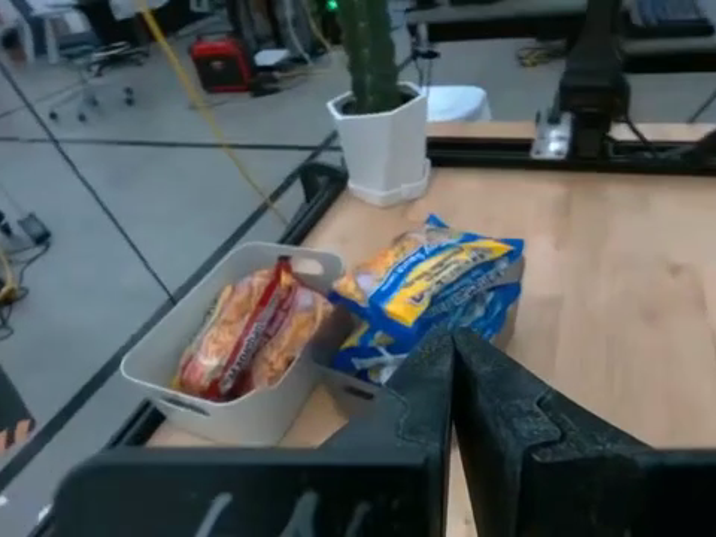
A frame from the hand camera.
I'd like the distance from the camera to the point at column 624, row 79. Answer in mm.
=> 617
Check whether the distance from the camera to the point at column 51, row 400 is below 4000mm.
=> yep
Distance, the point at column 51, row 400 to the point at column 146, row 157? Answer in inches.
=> 83
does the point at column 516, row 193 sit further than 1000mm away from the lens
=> nope
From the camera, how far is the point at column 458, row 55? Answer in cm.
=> 377
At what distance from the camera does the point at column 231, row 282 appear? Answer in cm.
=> 54
